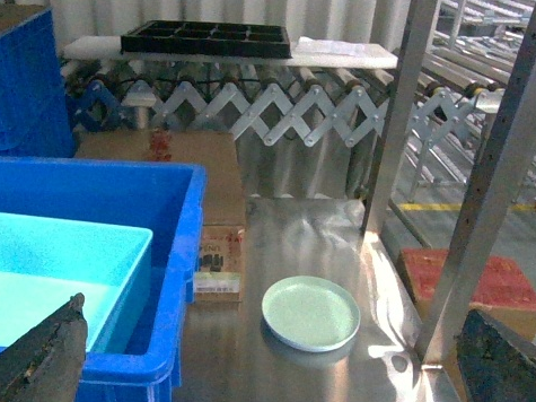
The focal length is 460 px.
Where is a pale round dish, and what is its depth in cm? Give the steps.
Location: (312, 314)
Opposite edges: (262, 307), (359, 321)
Span in pixels = sqrt((359 - 262)^2 + (321 - 307)^2) = 98 px
True span: about 18.1 cm
Depth = focal length * true span / span in pixels = 460 * 18.1 / 98 = 85.0 cm
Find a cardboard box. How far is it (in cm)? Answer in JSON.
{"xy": [209, 149], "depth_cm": 108.9}
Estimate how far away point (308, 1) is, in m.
1.679
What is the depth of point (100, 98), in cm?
117.5
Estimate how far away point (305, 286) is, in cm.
92.3
